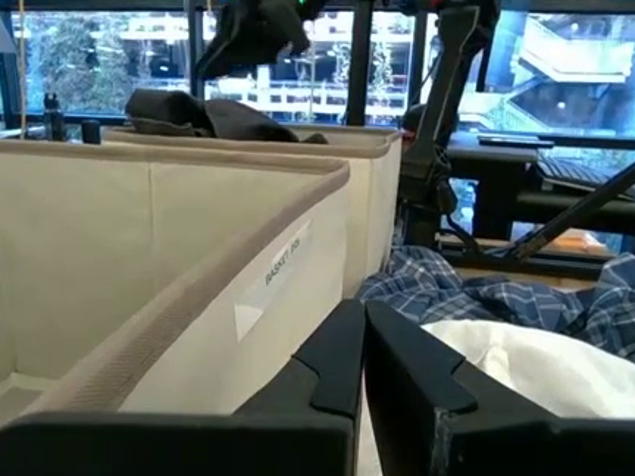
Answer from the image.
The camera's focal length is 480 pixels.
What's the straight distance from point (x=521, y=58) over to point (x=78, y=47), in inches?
113.6 inches

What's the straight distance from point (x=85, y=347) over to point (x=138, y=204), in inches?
5.2 inches

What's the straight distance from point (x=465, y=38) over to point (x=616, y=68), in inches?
103.1 inches

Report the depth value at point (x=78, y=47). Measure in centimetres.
322.2 centimetres

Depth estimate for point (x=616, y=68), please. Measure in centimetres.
271.3 centimetres

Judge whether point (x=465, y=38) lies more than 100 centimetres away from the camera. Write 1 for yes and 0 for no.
0

